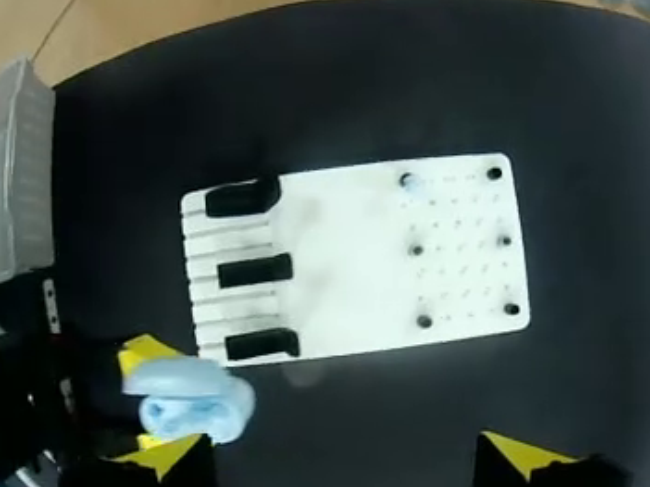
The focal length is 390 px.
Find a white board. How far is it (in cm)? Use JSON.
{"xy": [406, 249], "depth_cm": 32.5}
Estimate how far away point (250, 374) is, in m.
0.338
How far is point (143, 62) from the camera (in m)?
0.308
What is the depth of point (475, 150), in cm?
32.6
